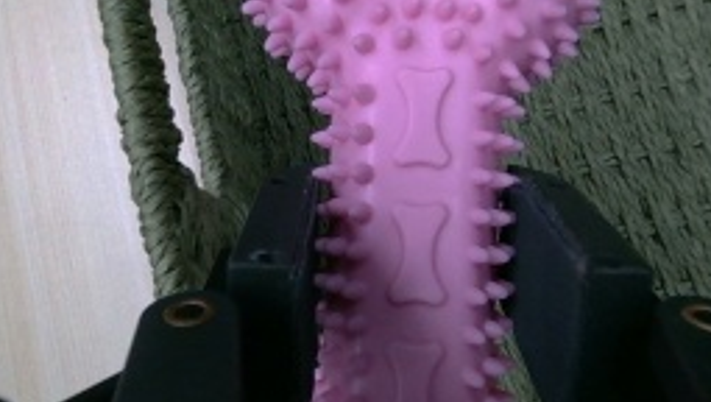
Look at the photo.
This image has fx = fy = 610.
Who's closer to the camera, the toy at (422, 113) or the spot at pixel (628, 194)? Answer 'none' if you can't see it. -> the toy at (422, 113)
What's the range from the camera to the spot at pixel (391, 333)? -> 3.2 in
